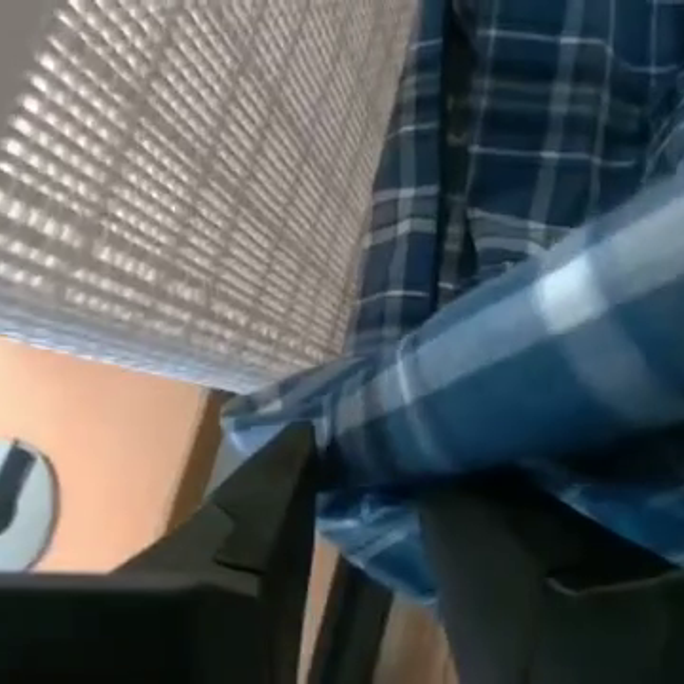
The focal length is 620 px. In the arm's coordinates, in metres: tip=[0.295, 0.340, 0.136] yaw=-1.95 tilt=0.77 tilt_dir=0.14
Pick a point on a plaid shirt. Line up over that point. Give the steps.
Plaid shirt: pixel (466, 411)
Spot straight below the gripper: (373, 454)
Error right in the picture: about 0.022 m
Error up in the picture: about 0.001 m
Picture right, in the arm's axes = (cos(yaw), sin(yaw)) = (cos(-1.95), sin(-1.95)) = (-0.370, -0.929)
Picture up, in the arm's axes = (-sin(yaw), cos(yaw)) = (0.929, -0.370)
Move = error right * picture right + error up * picture up = 0.022 * (-0.370, -0.929) + 0.001 * (0.929, -0.370) = (-0.007, -0.021) m
New position = tip + move = (0.295, 0.340) + (-0.007, -0.021) = (0.288, 0.319) m
Length of the move = sqrt((-0.007)^2 + (-0.021)^2) = 0.022 m
Lined up before the move (within 0.02 m)? 0.022 >= 0.02, so no
